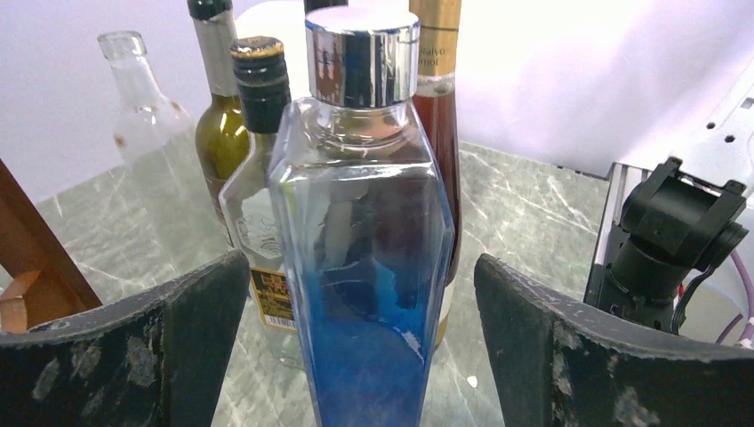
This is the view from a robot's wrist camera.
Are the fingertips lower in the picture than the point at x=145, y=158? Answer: Yes.
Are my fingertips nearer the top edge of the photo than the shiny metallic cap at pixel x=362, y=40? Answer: No.
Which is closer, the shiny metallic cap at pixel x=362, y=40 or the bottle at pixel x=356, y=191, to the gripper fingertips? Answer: The bottle.
